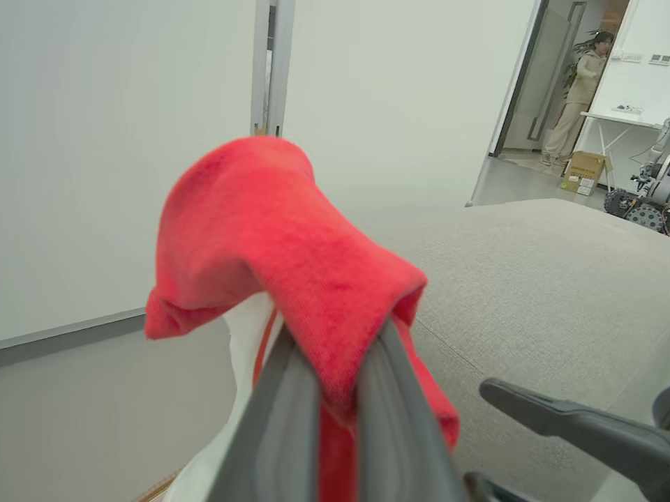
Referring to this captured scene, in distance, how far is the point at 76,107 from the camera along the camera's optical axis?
547 millimetres

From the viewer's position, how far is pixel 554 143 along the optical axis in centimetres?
392.2

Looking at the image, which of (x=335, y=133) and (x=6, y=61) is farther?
(x=335, y=133)

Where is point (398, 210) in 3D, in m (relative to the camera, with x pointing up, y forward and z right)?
(0.144, 1.204, 0.221)

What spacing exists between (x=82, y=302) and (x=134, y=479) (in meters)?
0.367

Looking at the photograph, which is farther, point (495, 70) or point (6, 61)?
point (495, 70)

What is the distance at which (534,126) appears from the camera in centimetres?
432.1

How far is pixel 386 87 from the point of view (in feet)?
3.060

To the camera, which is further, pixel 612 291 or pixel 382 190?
pixel 382 190

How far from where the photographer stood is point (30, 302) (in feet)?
2.075

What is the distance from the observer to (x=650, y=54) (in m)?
2.773

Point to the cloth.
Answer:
(271,224)

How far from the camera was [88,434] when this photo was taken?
58.6cm

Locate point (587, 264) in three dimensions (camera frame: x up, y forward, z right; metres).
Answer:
(-0.026, 0.666, 0.491)

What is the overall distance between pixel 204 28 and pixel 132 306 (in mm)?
607

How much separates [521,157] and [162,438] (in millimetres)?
4653

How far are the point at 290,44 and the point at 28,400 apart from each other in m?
0.886

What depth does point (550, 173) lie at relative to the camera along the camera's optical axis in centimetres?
368.2

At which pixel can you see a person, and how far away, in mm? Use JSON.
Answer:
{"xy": [581, 90], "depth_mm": 3606}
